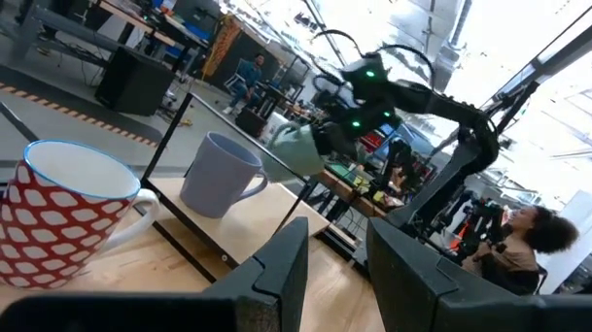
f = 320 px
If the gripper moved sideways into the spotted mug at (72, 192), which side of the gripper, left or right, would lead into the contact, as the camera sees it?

left

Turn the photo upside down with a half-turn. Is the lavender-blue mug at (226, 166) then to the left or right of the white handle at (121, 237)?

left

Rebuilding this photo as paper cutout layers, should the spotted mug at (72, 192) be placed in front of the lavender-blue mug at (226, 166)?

yes

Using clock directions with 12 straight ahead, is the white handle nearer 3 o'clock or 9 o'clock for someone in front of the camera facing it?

3 o'clock

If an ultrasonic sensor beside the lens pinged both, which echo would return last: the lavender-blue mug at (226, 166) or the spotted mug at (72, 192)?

the lavender-blue mug

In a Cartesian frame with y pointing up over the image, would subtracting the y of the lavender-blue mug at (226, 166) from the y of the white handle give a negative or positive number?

negative

